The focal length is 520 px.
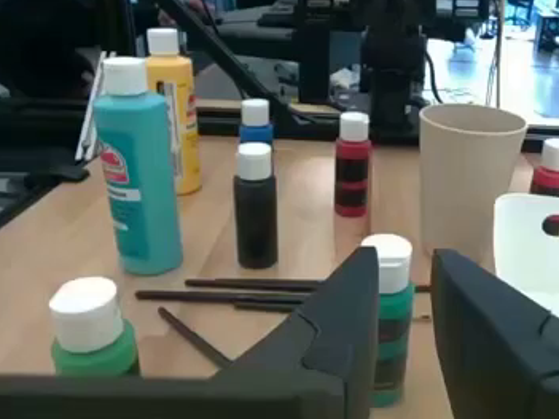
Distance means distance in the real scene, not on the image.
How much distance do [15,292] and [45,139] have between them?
0.430 metres

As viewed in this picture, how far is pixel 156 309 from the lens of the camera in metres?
0.389

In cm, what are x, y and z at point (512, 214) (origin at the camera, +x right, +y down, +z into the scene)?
(18.3, 0.4, 38.3)

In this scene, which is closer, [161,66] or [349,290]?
[349,290]

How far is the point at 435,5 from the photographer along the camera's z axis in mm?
454

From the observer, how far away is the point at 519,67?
477.5 cm

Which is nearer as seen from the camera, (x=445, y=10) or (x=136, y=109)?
(x=136, y=109)

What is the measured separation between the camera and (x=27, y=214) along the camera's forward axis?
0.532 metres

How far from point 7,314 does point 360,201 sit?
299 millimetres

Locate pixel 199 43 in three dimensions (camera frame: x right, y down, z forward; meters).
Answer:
(-0.099, -0.215, 0.688)

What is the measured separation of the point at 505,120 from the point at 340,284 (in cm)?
38.8

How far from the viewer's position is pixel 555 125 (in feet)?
2.371

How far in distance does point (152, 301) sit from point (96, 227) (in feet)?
0.458

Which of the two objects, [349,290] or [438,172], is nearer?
[349,290]

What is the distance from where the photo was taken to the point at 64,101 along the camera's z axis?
0.798 m

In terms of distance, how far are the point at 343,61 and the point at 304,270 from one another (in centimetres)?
93.8

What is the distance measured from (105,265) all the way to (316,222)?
0.185m

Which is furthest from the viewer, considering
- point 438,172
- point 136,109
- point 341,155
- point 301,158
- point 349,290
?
point 301,158

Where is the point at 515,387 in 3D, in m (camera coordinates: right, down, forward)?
(0.029, 0.022, 0.061)

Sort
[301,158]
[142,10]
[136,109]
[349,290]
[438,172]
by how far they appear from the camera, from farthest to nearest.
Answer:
[142,10]
[301,158]
[438,172]
[136,109]
[349,290]

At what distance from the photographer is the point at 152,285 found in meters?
0.416

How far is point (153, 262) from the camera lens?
0.420 metres

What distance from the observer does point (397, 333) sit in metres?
0.275
